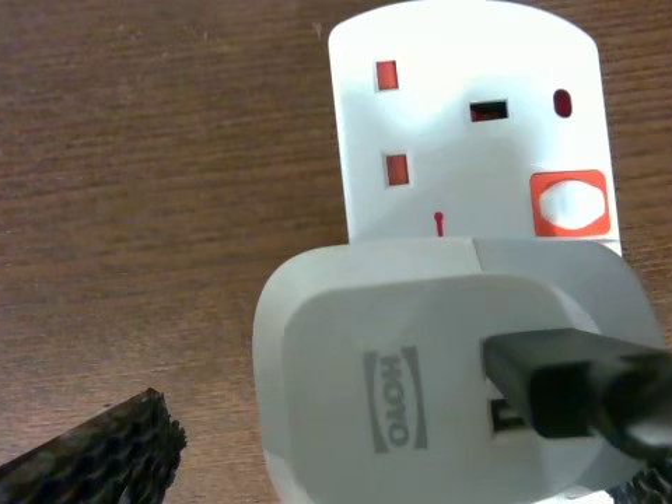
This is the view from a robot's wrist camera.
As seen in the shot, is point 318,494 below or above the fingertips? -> below
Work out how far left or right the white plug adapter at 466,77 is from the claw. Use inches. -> right 0.7
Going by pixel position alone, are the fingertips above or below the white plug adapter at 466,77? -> below
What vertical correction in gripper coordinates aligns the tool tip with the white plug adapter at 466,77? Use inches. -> up 2.5
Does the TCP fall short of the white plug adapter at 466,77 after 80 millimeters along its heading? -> no
